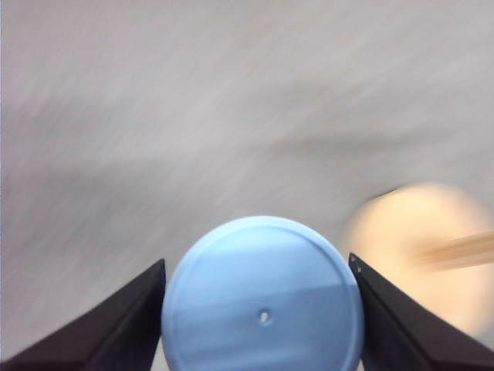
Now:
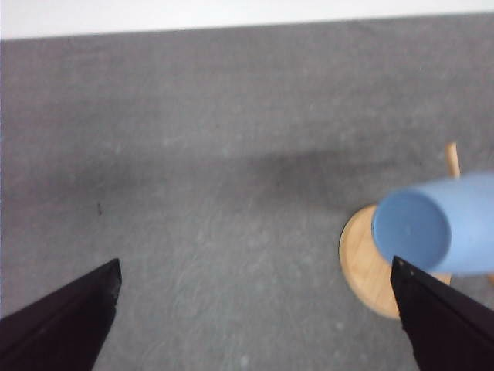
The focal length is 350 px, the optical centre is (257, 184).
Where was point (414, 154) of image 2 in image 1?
[445, 123]
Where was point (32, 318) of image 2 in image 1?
on the gripper
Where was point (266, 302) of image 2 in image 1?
hidden
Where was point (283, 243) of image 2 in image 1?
hidden
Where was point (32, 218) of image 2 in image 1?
out of view
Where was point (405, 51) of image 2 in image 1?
out of view
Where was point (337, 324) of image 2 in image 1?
hidden
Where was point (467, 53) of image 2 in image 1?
out of view
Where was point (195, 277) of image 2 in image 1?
hidden
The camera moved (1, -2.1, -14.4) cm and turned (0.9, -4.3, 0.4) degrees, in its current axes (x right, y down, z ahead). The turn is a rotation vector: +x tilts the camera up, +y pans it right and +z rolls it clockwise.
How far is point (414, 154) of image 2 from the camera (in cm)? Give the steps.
Same point in image 1: (445, 123)
Lens distortion: small
Without the rotation = (445, 123) rotated by (-0.9, 4.3, -0.4) degrees = (479, 125)
Parallax in x = 479 − 414 = 65 px
Pixels from centre = 479 − 257 = 222 px
Depth = (focal length × move right − pixels from centre × move ahead) / parallax = (350 × 1 − 222 × (-14.4)) / 65 = (350 − (-3196.8)) / 65 = 3546.8 / 65 = 54.6 cm
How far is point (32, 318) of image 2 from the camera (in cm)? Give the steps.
Same point in image 1: it moves with the camera, so can't triangulate
Depth ≈ 8.3 cm
